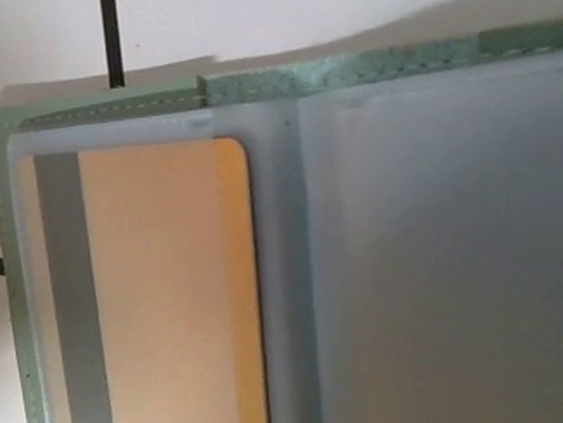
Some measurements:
Is it the point at (129, 340) or the point at (508, 394) that's farther from the camera?

The point at (129, 340).

Checking: how far is the point at (480, 73) from my camera right now?

7.4 cm.

Find the depth of the point at (269, 411).

9.4 cm.

Quick one: depth of the point at (543, 266)?

7.0 cm.

Compute the norm of the vector from the point at (480, 73) to the point at (269, 411).

5.2 cm.

What's the distance to the point at (368, 39) from the camera position?

8.9 cm.

